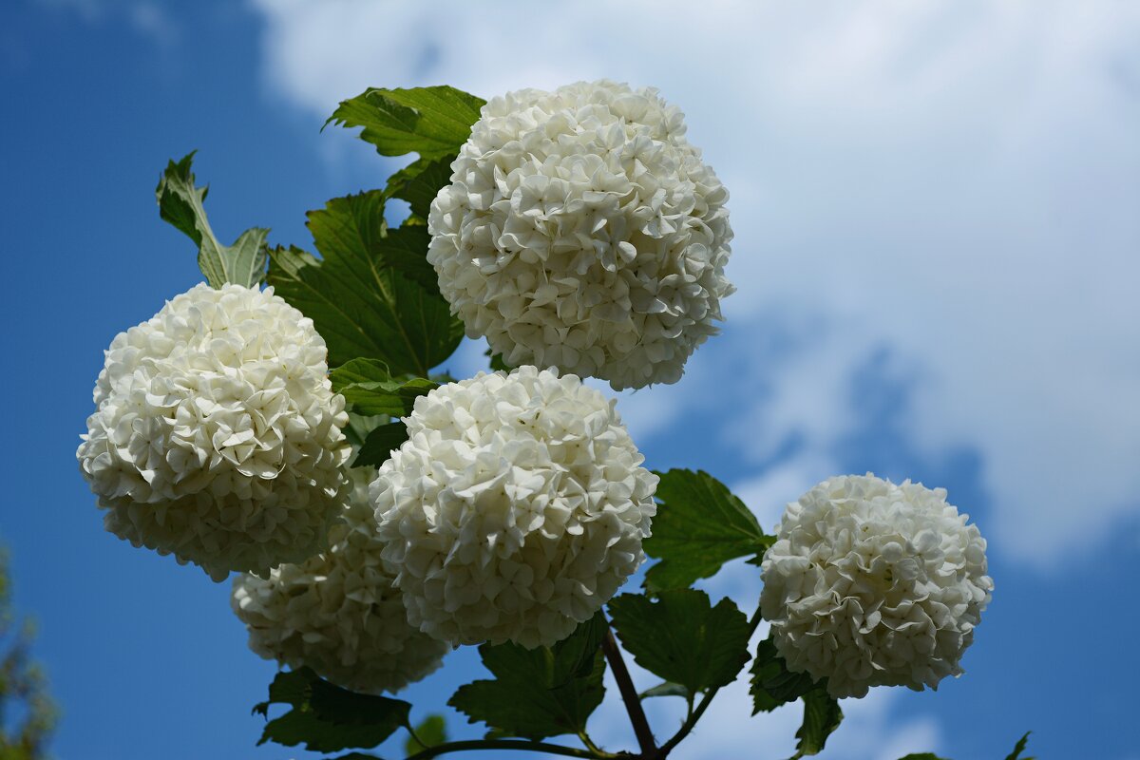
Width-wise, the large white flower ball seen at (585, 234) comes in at 3.1 inches.
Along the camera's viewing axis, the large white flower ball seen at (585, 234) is 15.3 inches out.
